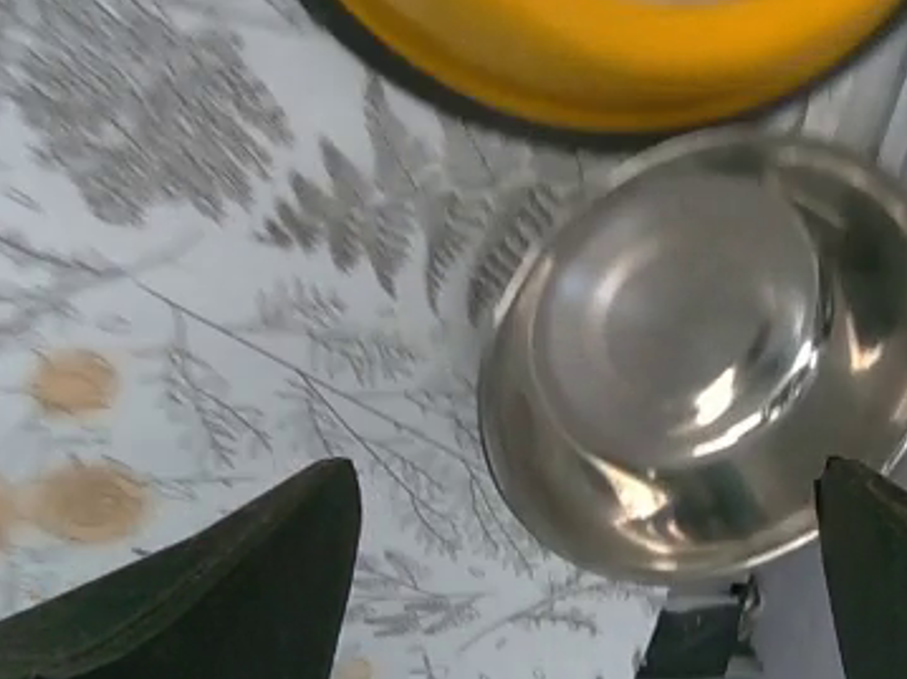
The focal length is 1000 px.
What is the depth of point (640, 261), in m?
0.293
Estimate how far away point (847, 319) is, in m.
0.296
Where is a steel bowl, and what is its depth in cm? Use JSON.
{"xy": [728, 326], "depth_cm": 30.4}
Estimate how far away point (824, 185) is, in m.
0.278
